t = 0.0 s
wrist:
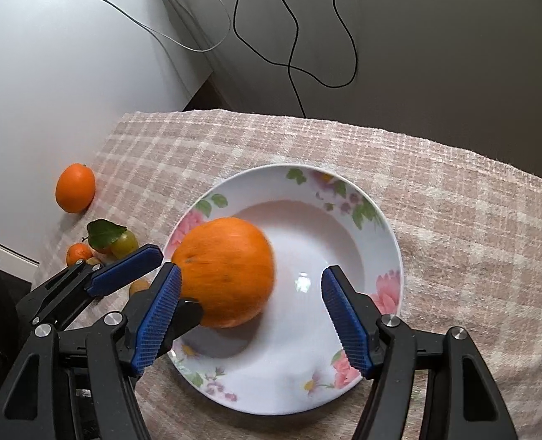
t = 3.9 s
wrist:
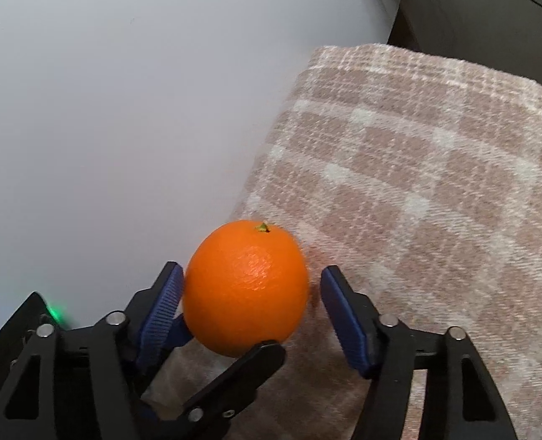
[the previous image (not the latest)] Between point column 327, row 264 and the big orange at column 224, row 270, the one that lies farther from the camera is point column 327, row 264.
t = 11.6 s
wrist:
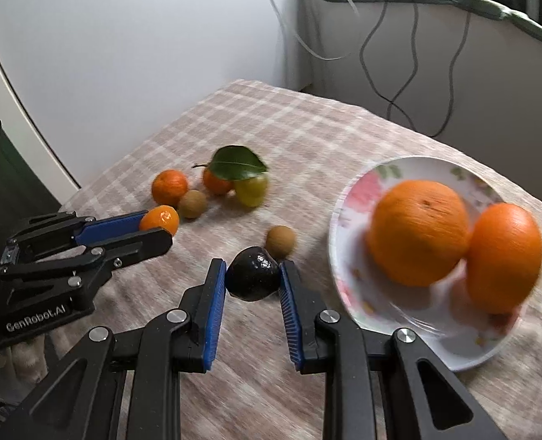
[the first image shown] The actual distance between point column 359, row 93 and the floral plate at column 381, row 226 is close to 17.7in.
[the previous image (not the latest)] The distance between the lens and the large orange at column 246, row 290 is 4.0in.
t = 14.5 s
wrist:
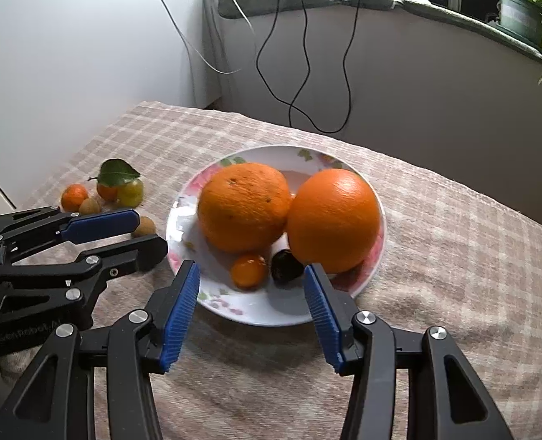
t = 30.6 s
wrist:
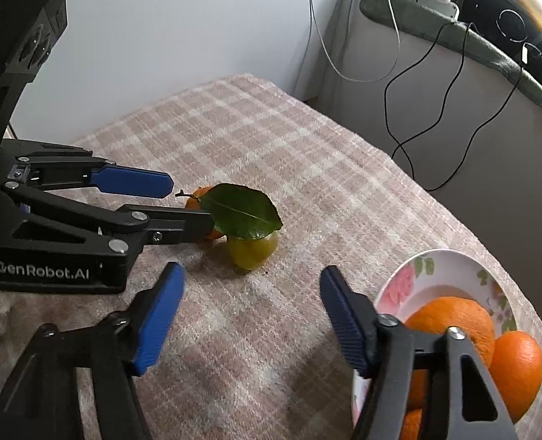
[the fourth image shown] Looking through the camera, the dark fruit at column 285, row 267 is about 7.1in away.
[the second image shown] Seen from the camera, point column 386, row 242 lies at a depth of 3.8in.
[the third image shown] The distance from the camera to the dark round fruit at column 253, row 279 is 4.4in.
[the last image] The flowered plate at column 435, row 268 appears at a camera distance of 6.4in.
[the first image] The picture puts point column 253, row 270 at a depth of 5.7in.
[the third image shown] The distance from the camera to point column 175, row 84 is 14.5in.
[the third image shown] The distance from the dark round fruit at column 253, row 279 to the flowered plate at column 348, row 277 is 2.8in.
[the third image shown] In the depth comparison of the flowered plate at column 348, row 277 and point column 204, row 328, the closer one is point column 204, row 328.
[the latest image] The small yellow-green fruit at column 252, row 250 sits 6.3in from the camera.
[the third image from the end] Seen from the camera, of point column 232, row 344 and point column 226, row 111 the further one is point column 226, row 111.
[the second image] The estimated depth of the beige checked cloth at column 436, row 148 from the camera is 3.5in.
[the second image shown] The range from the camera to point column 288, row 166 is 5.4in.
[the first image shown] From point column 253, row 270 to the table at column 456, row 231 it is 6.1in.
